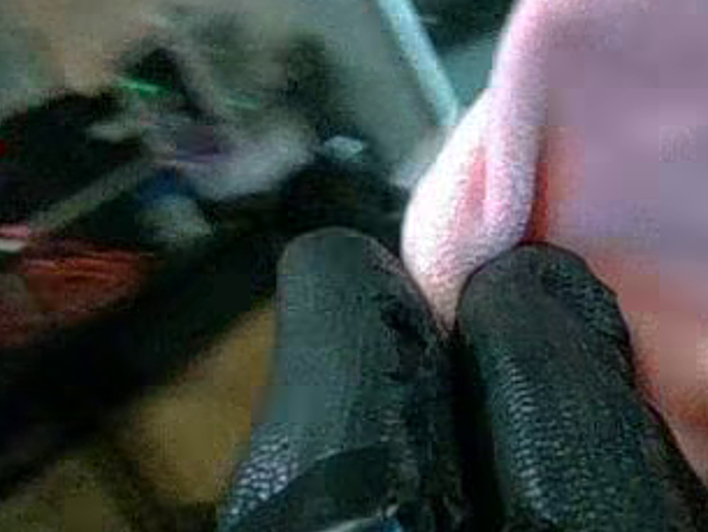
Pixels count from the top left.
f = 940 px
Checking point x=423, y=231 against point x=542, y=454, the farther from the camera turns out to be point x=423, y=231.
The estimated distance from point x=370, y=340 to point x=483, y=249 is 2.0cm.
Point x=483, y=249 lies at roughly 8.8cm from the camera.
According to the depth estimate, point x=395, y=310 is 7.8cm from the camera.
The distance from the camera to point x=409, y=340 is 7.5cm.
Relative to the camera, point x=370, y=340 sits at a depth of 7.3cm.
